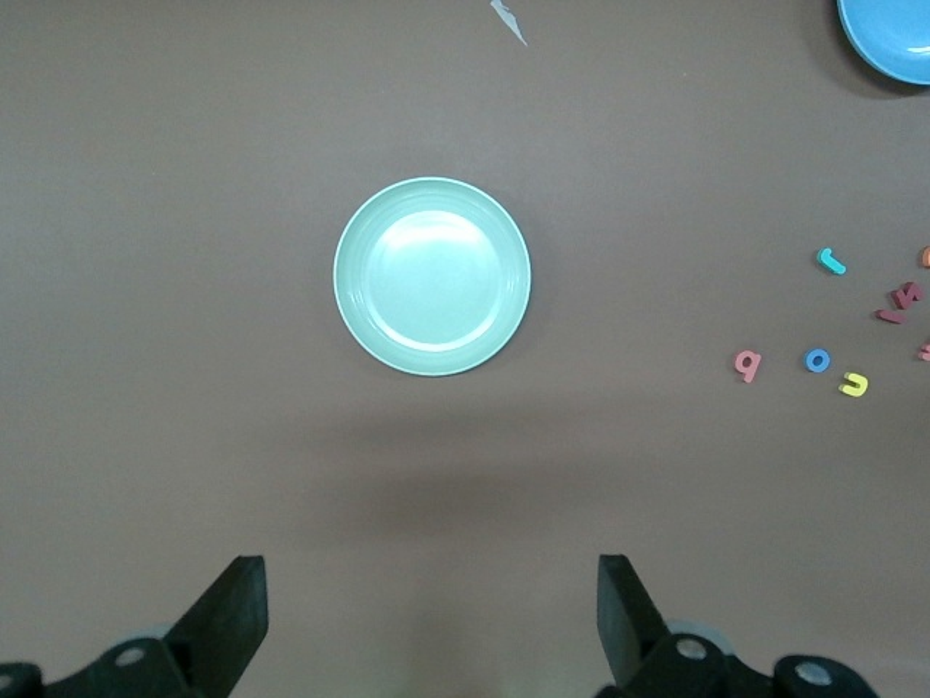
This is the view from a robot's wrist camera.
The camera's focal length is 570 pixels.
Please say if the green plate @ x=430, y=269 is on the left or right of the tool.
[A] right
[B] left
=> B
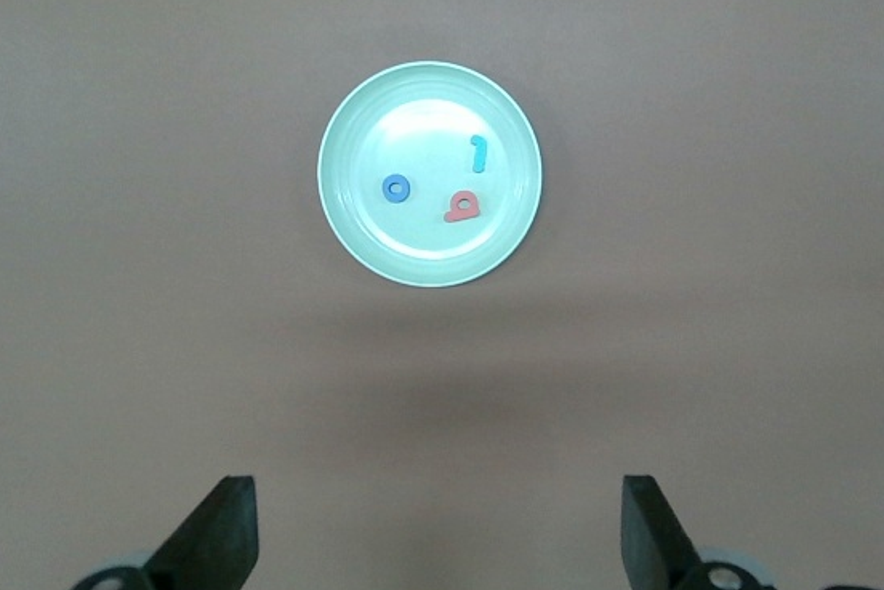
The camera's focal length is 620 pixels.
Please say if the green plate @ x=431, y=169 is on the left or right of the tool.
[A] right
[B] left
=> B
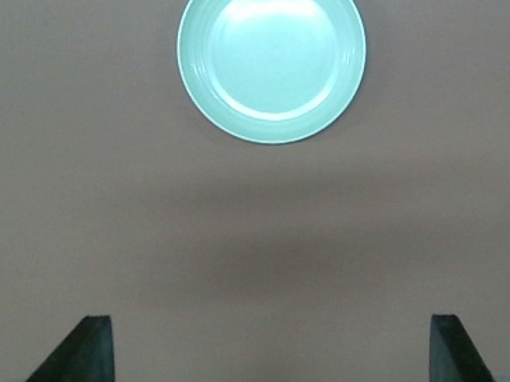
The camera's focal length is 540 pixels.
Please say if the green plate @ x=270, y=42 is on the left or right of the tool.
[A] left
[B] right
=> A
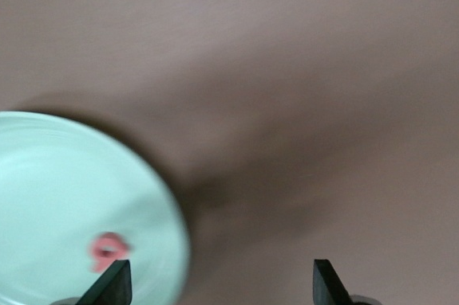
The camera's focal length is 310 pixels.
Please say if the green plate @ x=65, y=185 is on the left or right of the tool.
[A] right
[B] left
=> B
